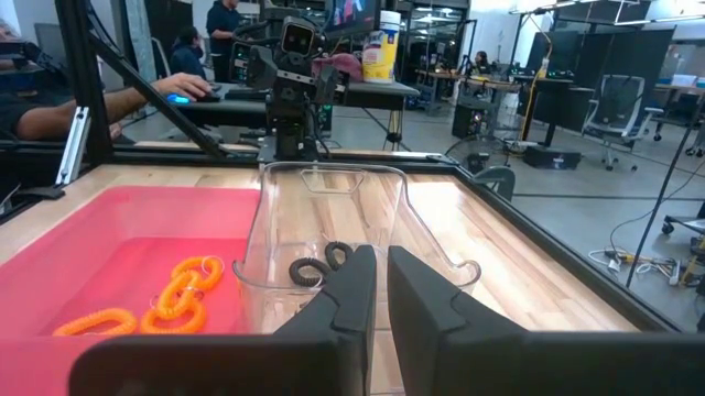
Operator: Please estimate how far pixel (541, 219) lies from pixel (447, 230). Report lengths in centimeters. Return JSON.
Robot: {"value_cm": 248.9}
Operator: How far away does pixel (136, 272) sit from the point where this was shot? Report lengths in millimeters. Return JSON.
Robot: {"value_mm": 380}
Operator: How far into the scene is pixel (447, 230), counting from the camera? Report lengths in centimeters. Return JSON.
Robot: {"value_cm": 53.7}
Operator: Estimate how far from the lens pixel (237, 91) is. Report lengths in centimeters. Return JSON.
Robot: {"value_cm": 109.6}
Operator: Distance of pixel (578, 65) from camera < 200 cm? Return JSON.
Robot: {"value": false}
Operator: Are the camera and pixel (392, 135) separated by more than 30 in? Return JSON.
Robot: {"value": true}
